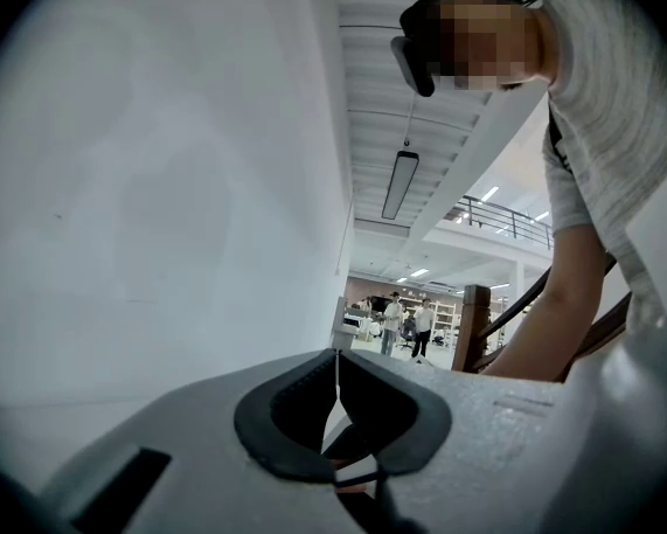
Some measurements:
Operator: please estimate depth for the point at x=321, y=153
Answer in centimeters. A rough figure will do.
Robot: ~92 cm
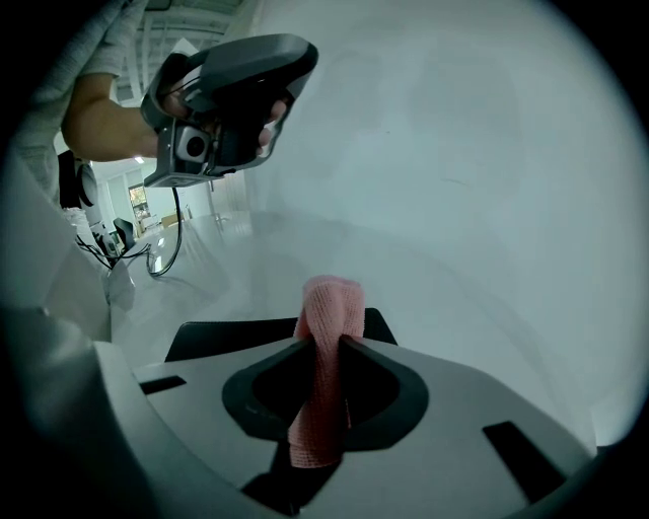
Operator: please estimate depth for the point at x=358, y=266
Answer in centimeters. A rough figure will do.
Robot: ~30 cm
